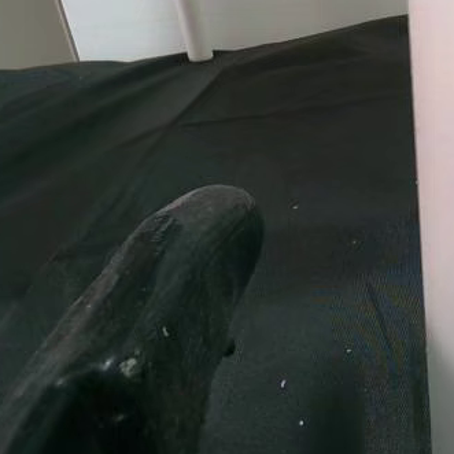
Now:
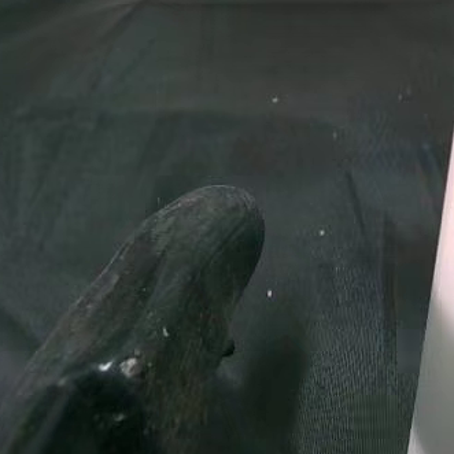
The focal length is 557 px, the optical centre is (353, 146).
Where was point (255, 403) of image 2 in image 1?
out of view
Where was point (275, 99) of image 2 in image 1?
[295, 207]
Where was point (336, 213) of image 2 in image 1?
[359, 331]
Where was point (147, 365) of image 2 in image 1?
on the gripper
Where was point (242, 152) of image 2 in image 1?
[267, 272]
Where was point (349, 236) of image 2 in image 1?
[372, 357]
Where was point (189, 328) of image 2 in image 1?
on the gripper
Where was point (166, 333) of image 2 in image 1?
on the gripper
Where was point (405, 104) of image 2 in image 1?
hidden
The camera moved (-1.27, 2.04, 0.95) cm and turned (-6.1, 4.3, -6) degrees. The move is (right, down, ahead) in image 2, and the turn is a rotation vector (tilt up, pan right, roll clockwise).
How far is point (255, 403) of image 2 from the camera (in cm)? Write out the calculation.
Match in image 1: out of view, so can't triangulate
Estimated depth ≈ 12.6 cm
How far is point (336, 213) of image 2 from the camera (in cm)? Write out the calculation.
Match in image 1: (359, 331)
Lens distortion: small
With the camera's turn undone = (359, 331) rotated by (6.1, -4.3, 6) degrees = (302, 265)
Shift in y = 265 − 213 = 52 px
Pixels from centre = 265 − 146 = 119 px
Depth = (focal length × move down − pixels from centre × move ahead) / shift = (557 × 2.04 − 119 × 0.95) / 52 = (1136.28 − 113.05) / 52 = 1023.23 / 52 = 19.7 cm
